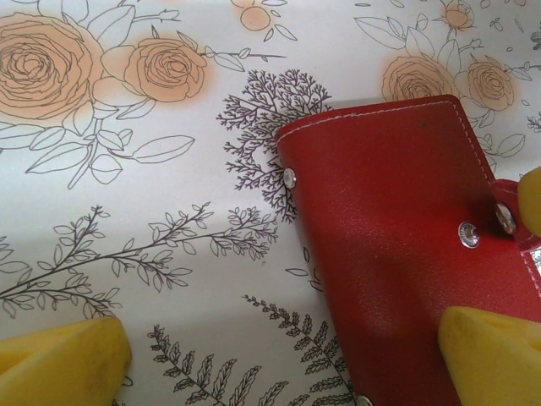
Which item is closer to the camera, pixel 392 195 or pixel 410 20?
pixel 392 195

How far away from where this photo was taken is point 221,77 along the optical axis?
12.1 cm

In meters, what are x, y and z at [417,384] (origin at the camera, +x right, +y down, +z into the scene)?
(0.041, 0.051, 0.093)

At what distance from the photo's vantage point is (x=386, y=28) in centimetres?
14.8

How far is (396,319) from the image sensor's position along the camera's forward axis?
0.10m

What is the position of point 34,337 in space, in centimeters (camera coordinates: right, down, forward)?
(-5.4, 3.0, 7.4)

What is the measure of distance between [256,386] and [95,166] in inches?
3.33

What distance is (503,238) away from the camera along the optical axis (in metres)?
0.11

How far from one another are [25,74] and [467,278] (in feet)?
0.51

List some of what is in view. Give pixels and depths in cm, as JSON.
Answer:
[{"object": "card holder", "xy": [397, 220], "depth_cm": 10.3}, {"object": "metal snap stud", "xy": [467, 233], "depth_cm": 10.8}]

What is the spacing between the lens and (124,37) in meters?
0.12

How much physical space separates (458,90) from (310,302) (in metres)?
0.12

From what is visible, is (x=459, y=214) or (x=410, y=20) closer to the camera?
(x=459, y=214)

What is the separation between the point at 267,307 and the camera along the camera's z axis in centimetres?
10.6

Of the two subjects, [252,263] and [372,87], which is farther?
[372,87]

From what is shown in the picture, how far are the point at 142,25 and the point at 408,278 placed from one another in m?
0.13

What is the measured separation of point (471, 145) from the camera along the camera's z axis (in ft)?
0.39

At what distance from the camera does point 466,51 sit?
157 millimetres
